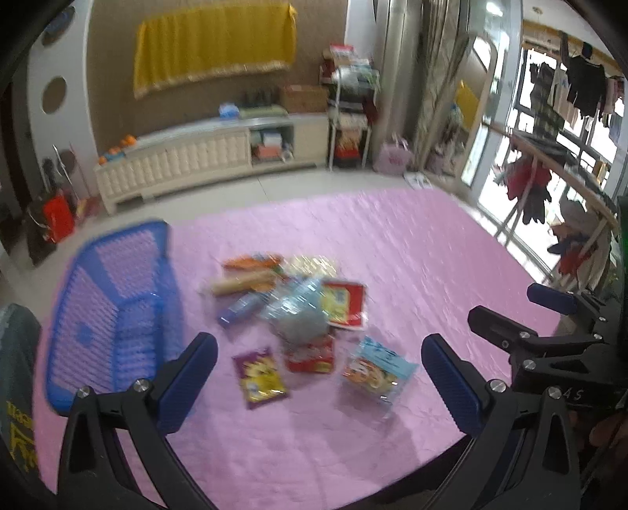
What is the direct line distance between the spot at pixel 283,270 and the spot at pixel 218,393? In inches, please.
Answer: My estimate is 8.1 inches.
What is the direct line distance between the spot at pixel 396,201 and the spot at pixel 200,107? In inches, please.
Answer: My estimate is 63.4 inches.
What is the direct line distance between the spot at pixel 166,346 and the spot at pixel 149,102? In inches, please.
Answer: My estimate is 73.7 inches.
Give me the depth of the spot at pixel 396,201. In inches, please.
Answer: 23.7 inches, roughly.
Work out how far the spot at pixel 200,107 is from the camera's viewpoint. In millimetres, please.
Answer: The spot at pixel 200,107 sits about 1325 millimetres away.
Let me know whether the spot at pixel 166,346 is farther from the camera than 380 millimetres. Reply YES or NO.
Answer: NO
